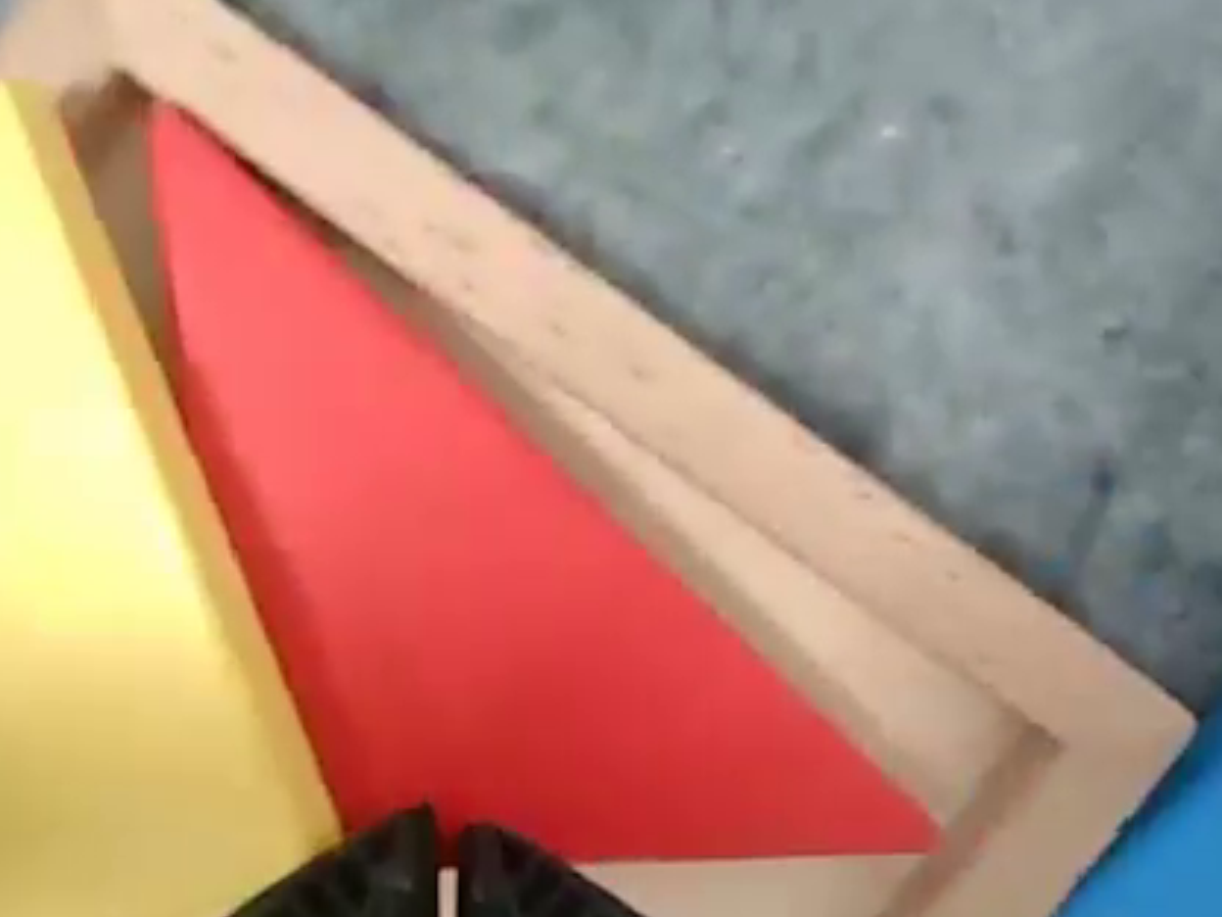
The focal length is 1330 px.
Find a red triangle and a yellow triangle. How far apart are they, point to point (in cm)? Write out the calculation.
Red triangle: pixel (494, 659), depth ≈ 12.5 cm
Yellow triangle: pixel (42, 748), depth ≈ 12.1 cm
Offset across the image ≈ 4.2 cm
Depth offset = 12.5 − 12.1 = 0.4 cm
Distance = √(offset across the image² + depth offset²) = √(4.2² + 0.4²) = 4.2 cm
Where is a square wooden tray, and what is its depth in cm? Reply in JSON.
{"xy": [997, 709], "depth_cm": 12.8}
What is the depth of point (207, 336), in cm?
12.1
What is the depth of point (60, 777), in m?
0.12
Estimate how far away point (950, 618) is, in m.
0.12
